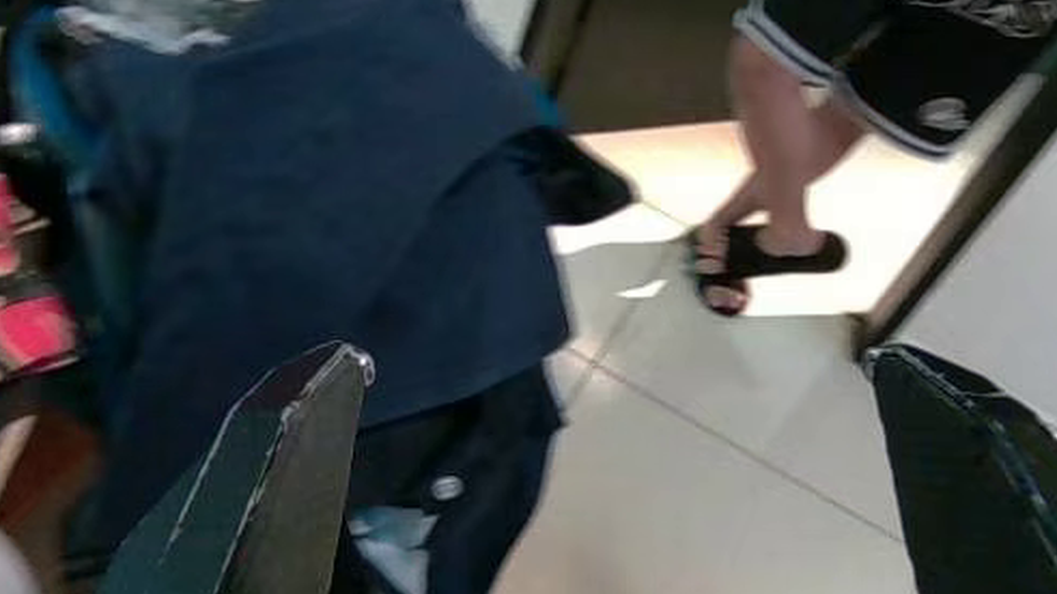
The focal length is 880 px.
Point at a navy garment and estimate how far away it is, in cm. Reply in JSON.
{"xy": [349, 199], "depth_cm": 34.5}
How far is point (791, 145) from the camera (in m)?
1.236
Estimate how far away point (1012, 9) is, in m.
1.097
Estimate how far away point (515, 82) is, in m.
0.391
